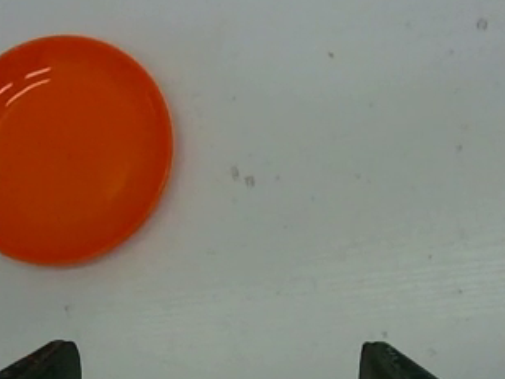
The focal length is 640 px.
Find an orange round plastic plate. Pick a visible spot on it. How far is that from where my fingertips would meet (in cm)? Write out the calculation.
Where the fingertips would meet: at (216, 355), depth ≈ 14.9 cm
Orange round plastic plate: at (59, 149), depth ≈ 41.0 cm
Forward = object depth − fingertip depth = 41.0 − 14.9 = 26.1 cm
Right of the fingertips ≈ -11.1 cm
Down from the fingertips ≈ -10.3 cm
Total distance = √(forward² + right² + down²) = √(26.1² + (-11.1)² + (-10.3)²) = 30.2 cm
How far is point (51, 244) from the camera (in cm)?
40.4
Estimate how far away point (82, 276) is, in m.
0.411
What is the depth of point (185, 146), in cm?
41.3
